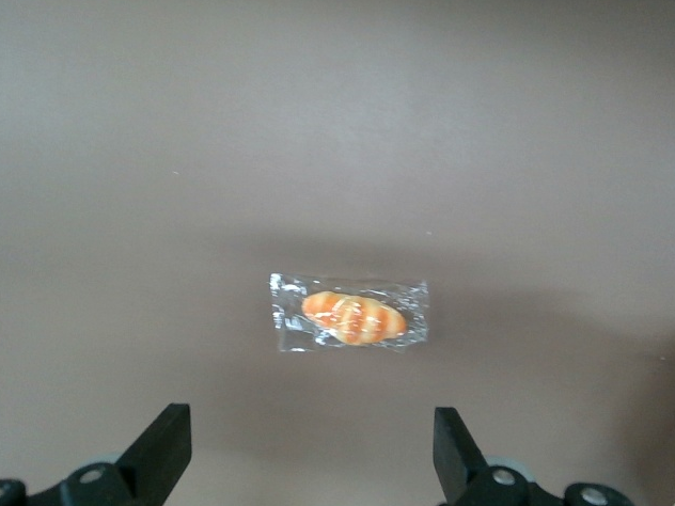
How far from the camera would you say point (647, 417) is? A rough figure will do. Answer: Estimated at 55 centimetres.
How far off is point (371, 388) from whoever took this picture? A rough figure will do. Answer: I'd estimate 57 centimetres.
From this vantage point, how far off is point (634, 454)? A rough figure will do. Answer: That's 56 centimetres.
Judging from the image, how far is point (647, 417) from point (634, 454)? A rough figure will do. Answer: About 6 centimetres.
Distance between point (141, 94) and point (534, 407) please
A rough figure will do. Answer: About 66 centimetres.
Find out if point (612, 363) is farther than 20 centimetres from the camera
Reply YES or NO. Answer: YES
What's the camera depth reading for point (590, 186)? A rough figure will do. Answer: Estimated at 50 centimetres.
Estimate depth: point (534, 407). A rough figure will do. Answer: 56 centimetres from the camera.
